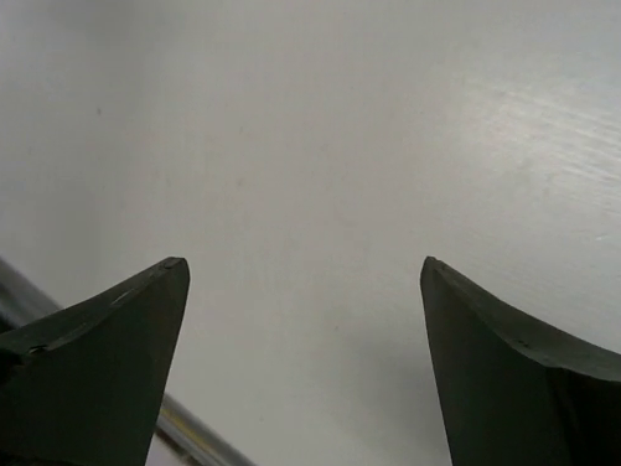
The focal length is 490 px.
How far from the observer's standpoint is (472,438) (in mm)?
101

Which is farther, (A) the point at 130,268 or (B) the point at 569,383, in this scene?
(A) the point at 130,268

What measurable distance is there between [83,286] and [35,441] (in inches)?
18.49

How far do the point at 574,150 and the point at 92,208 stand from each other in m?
0.439

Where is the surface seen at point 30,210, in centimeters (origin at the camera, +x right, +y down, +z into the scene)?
(-31.7, -2.6, 55.4)

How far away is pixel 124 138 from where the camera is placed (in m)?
0.479

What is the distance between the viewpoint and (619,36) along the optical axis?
275 millimetres

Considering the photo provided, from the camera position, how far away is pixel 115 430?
102 millimetres

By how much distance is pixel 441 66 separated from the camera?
0.326 meters

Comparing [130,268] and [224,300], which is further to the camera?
[130,268]

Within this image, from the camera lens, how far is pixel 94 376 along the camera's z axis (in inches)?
3.63

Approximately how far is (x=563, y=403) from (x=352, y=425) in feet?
1.022

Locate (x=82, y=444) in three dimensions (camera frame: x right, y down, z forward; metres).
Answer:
(-0.041, 0.038, 0.088)

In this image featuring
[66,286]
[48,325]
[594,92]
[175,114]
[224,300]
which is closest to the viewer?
[48,325]

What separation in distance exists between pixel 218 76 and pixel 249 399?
0.275 m

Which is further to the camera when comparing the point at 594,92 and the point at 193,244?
the point at 193,244

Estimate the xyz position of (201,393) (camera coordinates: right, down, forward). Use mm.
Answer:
(-93, 137, 422)

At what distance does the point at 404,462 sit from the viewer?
1.091 ft

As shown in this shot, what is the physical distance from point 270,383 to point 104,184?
0.265 metres

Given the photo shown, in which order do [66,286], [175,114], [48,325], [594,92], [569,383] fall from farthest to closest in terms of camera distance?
[66,286]
[175,114]
[594,92]
[48,325]
[569,383]

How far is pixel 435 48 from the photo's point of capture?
12.93 inches

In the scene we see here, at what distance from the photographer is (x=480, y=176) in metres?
0.312

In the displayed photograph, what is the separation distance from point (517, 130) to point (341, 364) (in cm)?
20.2
